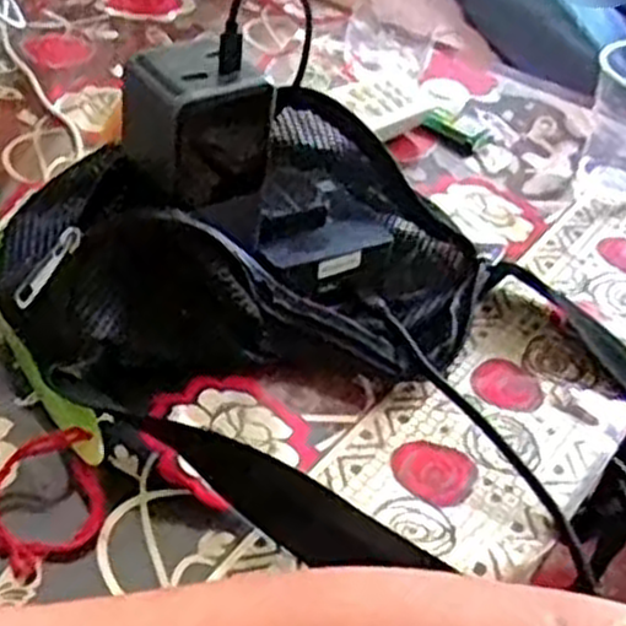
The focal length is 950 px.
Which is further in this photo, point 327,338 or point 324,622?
point 327,338

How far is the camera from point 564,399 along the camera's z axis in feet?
1.573

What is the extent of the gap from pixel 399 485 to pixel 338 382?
6.6 centimetres

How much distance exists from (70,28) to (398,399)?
42.2cm

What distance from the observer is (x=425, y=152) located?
64.6 cm

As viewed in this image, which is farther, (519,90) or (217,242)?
(519,90)

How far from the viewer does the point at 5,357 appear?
44.9 centimetres

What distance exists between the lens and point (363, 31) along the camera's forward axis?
0.745m

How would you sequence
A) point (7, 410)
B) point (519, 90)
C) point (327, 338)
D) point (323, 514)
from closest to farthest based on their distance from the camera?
1. point (323, 514)
2. point (7, 410)
3. point (327, 338)
4. point (519, 90)

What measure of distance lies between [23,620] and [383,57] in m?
0.537

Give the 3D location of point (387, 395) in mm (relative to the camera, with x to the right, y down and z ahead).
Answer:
(35, 40, 465)

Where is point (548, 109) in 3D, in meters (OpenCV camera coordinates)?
(0.165, -0.143, 0.703)

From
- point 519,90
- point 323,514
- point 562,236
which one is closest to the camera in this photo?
point 323,514

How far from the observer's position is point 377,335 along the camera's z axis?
0.473 metres

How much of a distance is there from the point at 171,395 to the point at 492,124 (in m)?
0.342

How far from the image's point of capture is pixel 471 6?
2.963 feet

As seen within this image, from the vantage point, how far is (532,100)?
71.6 centimetres

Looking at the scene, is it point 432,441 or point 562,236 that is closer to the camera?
point 432,441

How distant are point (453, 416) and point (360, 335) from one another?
0.059 m

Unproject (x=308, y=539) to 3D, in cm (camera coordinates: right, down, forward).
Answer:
(-0.2, 9.2, 38.3)

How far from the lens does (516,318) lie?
20.56 inches

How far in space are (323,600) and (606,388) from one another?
0.807ft

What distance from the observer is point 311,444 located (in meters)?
0.436
